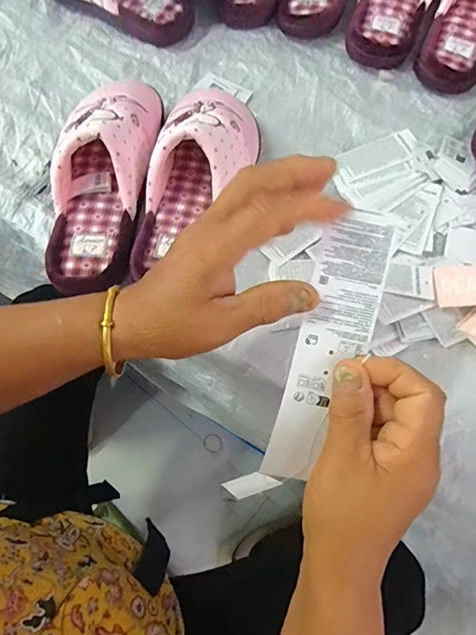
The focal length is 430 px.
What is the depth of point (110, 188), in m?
0.370
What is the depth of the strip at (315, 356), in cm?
27.7
